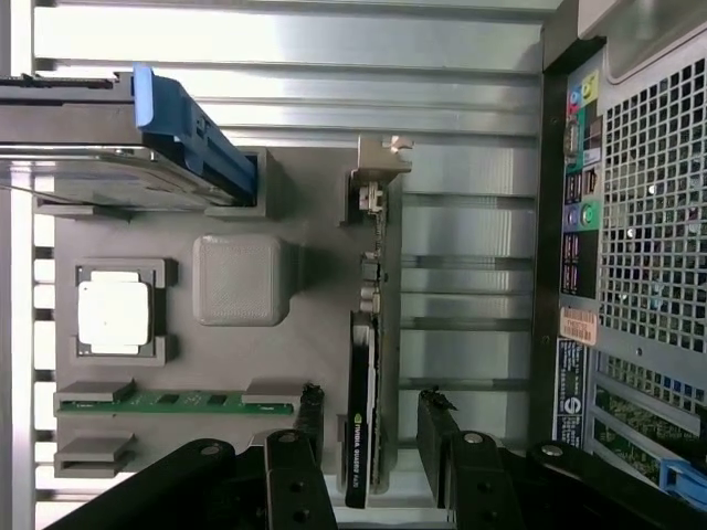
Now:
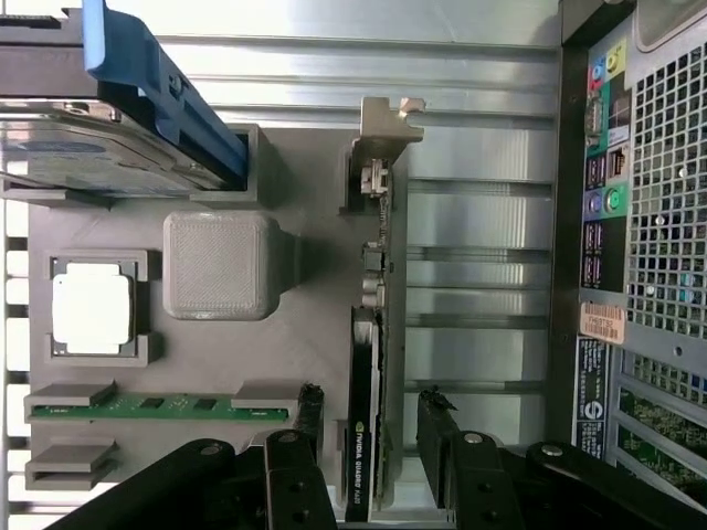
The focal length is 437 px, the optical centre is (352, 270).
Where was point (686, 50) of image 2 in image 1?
[646, 85]
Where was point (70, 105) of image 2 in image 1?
[119, 150]
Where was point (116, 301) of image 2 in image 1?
[136, 306]
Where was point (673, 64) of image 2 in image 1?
[635, 97]
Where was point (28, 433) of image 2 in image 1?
[53, 426]
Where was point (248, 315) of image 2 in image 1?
[263, 322]
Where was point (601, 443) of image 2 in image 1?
[579, 435]
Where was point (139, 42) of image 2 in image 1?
[178, 100]
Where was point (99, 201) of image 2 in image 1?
[121, 215]
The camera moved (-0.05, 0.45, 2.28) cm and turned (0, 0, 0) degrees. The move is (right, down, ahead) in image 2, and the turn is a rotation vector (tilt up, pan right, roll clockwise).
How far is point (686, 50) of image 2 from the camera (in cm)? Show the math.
In image 1: (646, 85)
Lens distortion: small
Without the rotation = (646, 85) rotated by (0, 0, 0) degrees = (646, 85)
Disparity in x = 646 − 686 = -40 px
Pixels from centre = 646 − 352 = 294 px
Depth = (focal length × move right − pixels from centre × move ahead) ÷ disparity = (437 × (-0.05) − 294 × 2.28) ÷ (-40) = (-21.85 − 670.32) ÷ (-40) = -692.17 ÷ (-40) = 17.3 cm
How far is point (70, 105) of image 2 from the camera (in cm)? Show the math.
In image 1: (119, 150)
Lens distortion: small
Without the rotation = (119, 150) rotated by (0, 0, 0) degrees = (119, 150)
Disparity in x = 119 − 70 = 49 px
Pixels from centre = 119 − 352 = -233 px
Depth = (focal length × move right − pixels from centre × move ahead) ÷ disparity = (437 × (-0.05) − (-233) × 2.28) ÷ 49 = (-21.85 − (-531.24)) ÷ 49 = 509.39 ÷ 49 = 10.4 cm
